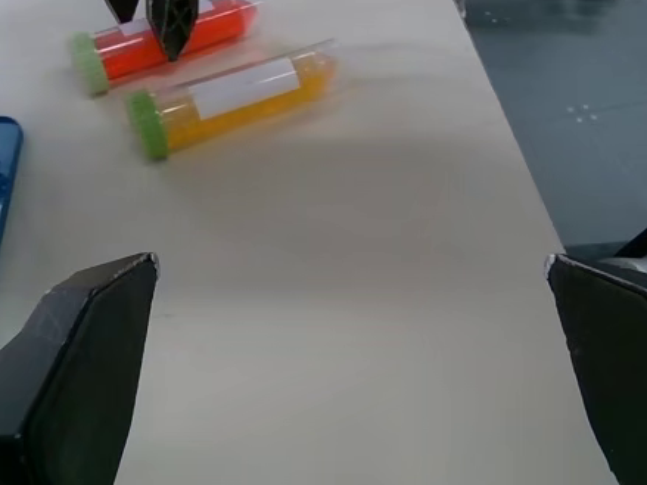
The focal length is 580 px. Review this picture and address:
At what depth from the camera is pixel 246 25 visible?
14.32 inches

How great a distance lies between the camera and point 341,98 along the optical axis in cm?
33.0

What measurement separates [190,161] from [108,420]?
0.784 ft

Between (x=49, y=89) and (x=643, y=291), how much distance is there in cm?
35.3

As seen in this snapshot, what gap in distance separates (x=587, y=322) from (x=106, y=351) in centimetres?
7.1

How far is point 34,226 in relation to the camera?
282 millimetres

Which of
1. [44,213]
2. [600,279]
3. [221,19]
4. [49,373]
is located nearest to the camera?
[49,373]

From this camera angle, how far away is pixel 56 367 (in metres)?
0.063

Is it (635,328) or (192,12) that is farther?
(192,12)

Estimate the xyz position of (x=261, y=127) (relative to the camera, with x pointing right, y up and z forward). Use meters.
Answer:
(-0.034, 0.063, 0.315)

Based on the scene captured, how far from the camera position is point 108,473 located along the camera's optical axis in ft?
0.248

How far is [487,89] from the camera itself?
0.335m

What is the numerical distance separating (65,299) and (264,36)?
1.072 ft

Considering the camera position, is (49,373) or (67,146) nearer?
(49,373)

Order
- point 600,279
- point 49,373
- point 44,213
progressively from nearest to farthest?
point 49,373 < point 600,279 < point 44,213

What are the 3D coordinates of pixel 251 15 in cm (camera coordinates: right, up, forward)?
(-4.5, 14.2, 36.1)

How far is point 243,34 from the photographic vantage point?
0.370 meters

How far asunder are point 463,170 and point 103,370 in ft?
0.806

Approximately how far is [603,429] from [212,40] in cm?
32.6

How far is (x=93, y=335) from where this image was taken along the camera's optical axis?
7.2 cm

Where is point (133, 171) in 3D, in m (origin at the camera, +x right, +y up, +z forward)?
(-0.099, 0.037, 0.300)

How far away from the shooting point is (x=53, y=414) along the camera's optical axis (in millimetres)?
61
